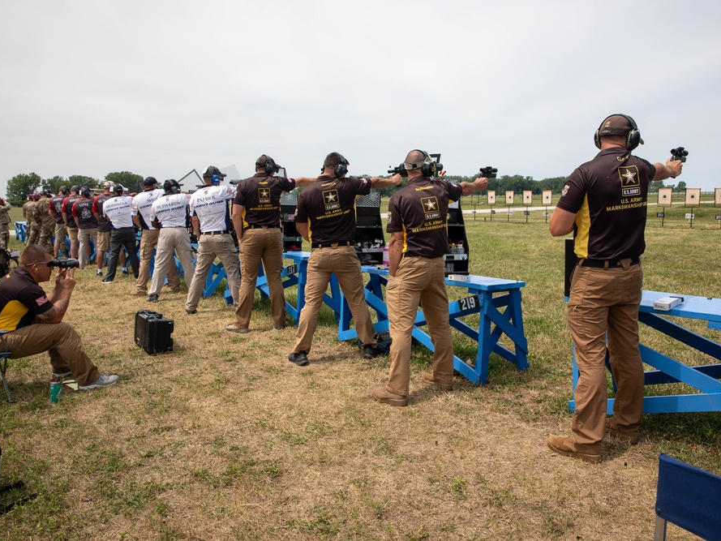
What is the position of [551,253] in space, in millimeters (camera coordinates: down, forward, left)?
(-500, 15653, -5629)

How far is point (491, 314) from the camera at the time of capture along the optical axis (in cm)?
500

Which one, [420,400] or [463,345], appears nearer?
[420,400]

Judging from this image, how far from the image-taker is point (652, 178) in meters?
3.60

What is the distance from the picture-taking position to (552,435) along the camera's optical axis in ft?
13.2

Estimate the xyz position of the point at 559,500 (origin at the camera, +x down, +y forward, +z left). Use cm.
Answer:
(136, 315, -118)

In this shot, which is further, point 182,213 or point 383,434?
point 182,213

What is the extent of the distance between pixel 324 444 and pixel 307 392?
1.11 meters

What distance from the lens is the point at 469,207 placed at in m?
60.3

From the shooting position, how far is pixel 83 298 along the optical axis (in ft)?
32.7

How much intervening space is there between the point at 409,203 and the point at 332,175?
1485mm

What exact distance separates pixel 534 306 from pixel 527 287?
5.67 ft

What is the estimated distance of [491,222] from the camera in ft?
109

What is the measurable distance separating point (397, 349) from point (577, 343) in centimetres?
157

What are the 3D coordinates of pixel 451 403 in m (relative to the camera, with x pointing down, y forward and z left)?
(1.15, 4.64, -0.79)

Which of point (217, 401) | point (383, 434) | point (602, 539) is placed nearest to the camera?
point (602, 539)

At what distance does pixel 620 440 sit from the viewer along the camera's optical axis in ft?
12.6

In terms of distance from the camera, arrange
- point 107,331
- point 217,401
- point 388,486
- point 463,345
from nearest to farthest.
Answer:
point 388,486
point 217,401
point 463,345
point 107,331

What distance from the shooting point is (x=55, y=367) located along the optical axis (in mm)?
5176

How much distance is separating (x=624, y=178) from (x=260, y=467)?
307cm

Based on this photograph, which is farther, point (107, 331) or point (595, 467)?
point (107, 331)

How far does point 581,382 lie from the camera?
11.8 feet

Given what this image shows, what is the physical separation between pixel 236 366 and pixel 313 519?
3.03 meters
